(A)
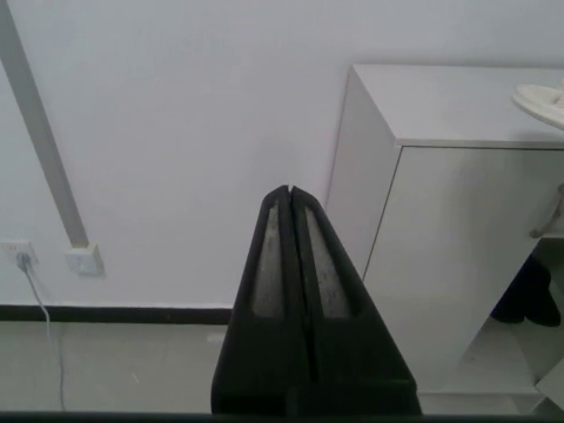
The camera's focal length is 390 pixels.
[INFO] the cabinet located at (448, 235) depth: 514 mm
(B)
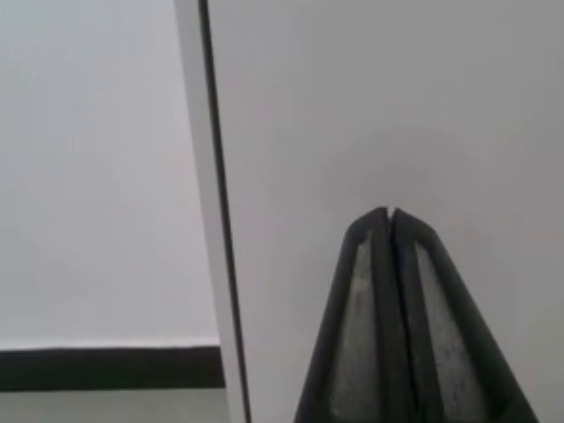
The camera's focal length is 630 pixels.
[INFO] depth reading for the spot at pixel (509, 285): 295 mm
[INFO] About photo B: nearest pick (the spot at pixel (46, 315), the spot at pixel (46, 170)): the spot at pixel (46, 170)
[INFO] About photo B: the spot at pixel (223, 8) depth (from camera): 217 mm
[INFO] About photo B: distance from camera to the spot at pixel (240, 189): 256 mm
